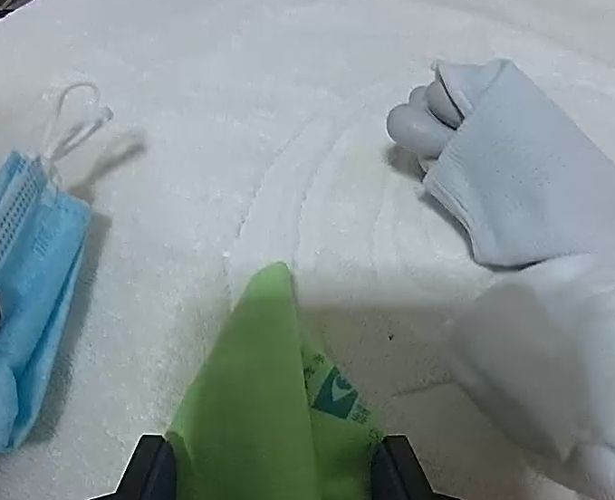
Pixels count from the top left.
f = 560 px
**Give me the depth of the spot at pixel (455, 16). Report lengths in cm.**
30.6 cm from the camera.

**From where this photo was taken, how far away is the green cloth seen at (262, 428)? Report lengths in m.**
It's about 0.114 m away.

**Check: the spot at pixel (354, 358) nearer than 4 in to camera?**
no

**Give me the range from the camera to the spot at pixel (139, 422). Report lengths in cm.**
Roughly 13.2 cm from the viewpoint.

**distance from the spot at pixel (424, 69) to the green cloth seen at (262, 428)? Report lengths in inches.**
Around 8.0 in, point to point.

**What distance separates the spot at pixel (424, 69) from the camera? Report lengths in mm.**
About 257 mm.

